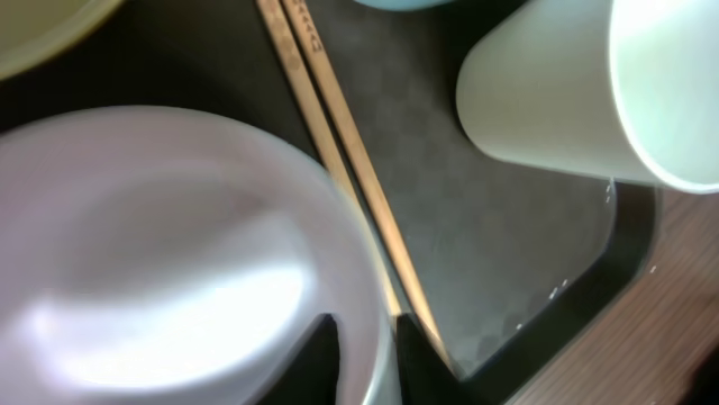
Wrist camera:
<question>In this picture, the white bowl seen at [170, 259] is left of the gripper or right?</question>
<answer>left</answer>
<question>Would a 5 centimetres advance of the TCP along its approach vector fall short of the white bowl seen at [170, 259]? Write 1 for yes and 0 for no.</question>
<answer>0</answer>
